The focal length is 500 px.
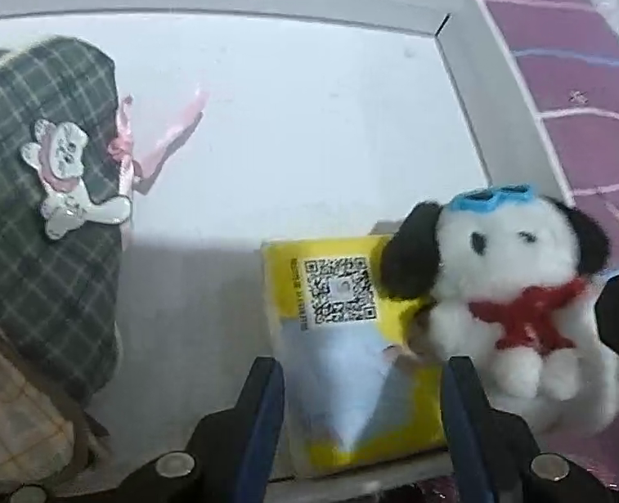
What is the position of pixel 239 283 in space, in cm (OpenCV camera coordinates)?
(-2.2, 1.0, 15.8)

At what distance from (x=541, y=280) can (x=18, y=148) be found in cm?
13.9

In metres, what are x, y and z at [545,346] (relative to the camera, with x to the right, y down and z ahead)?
(0.057, 0.024, 0.112)

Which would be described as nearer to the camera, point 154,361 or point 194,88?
point 154,361

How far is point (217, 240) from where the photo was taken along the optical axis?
163 millimetres

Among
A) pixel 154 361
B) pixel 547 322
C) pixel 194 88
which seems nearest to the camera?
pixel 547 322

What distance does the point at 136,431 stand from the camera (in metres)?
0.132

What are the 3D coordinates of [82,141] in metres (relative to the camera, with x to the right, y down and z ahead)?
(-0.061, -0.029, 0.123)

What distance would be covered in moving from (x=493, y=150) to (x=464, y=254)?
3.38 inches

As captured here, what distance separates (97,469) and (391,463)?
0.259 ft

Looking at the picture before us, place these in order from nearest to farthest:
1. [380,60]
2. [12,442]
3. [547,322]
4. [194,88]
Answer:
[12,442] < [547,322] < [194,88] < [380,60]

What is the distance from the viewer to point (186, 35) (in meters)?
0.192

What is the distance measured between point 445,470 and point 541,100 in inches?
7.30

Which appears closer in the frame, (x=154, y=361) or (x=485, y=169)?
(x=154, y=361)

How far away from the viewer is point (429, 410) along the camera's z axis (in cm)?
13.3

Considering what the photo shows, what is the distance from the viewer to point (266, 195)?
174mm

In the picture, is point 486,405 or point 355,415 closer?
point 486,405

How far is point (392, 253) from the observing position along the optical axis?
0.466 feet

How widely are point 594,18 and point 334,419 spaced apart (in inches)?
11.51

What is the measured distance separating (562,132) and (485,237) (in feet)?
0.413

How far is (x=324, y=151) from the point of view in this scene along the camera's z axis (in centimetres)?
18.7

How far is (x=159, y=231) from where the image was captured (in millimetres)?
159

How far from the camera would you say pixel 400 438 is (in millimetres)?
128
